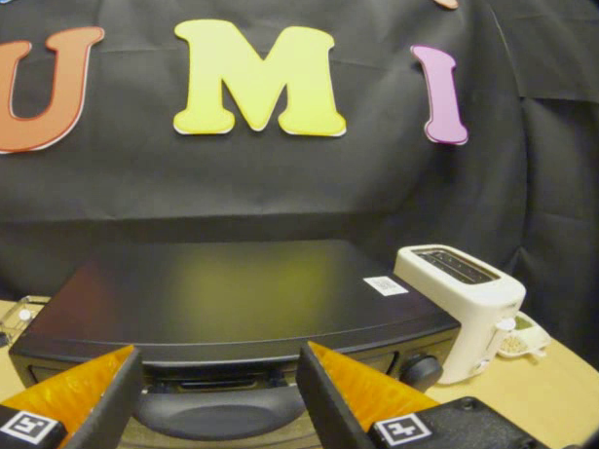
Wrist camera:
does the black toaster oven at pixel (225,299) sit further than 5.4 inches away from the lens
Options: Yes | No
Yes
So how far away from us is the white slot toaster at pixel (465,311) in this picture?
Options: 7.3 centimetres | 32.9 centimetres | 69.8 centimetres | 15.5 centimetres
32.9 centimetres
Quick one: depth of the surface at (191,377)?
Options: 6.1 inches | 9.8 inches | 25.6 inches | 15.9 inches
6.1 inches
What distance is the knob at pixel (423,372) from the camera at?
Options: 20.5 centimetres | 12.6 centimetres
20.5 centimetres
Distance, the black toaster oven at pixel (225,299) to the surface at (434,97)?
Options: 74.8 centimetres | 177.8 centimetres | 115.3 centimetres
74.8 centimetres
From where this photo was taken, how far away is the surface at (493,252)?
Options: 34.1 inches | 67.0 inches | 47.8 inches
34.1 inches
